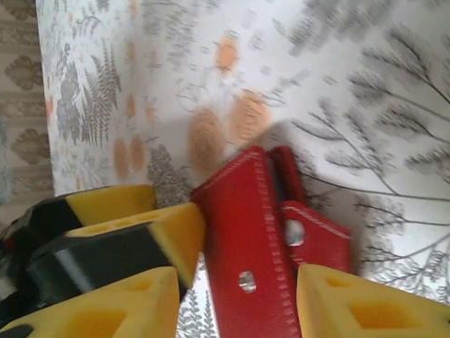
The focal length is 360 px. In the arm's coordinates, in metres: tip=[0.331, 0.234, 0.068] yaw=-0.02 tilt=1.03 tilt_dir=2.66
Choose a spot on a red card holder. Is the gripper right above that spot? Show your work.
Red card holder: pixel (252, 276)
Spot straight below the gripper: (369, 241)
Error right in the picture ≈ -0.045 m
Error up in the picture ≈ -0.022 m
Picture right, in the arm's axes = (cos(yaw), sin(yaw)) = (cos(-0.02), sin(-0.02)) = (1.000, -0.020)
Picture up, in the arm's axes = (-sin(yaw), cos(yaw)) = (0.020, 1.000)
Move = error right × picture right + error up × picture up = -0.045 × (1.000, -0.020) + (-0.022) × (0.020, 1.000) = (-0.045, -0.021) m
Target = tip + move = (0.331, 0.234) + (-0.045, -0.021) = (0.286, 0.213) m
Length of the move = √((-0.045)² + (-0.021)²) = 0.050 m
Lined up (within 0.02 m)? 0.050 ≥ 0.02, so no
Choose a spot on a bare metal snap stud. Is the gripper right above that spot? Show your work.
Bare metal snap stud: pixel (295, 230)
Spot straight below the gripper: (369, 241)
Error right in the picture ≈ -0.022 m
Error up in the picture ≈ 0.002 m
Picture right, in the arm's axes = (cos(yaw), sin(yaw)) = (cos(-0.02), sin(-0.02)) = (1.000, -0.020)
Picture up, in the arm's axes = (-sin(yaw), cos(yaw)) = (0.020, 1.000)
Move = error right × picture right + error up × picture up = -0.022 × (1.000, -0.020) + 0.002 × (0.020, 1.000) = (-0.022, 0.002) m
Target = tip + move = (0.331, 0.234) + (-0.022, 0.002) = (0.309, 0.236) m
Length of the move = √((-0.022)² + 0.002²) = 0.022 m
Lined up (within 0.02 m)? 0.022 ≥ 0.02, so no
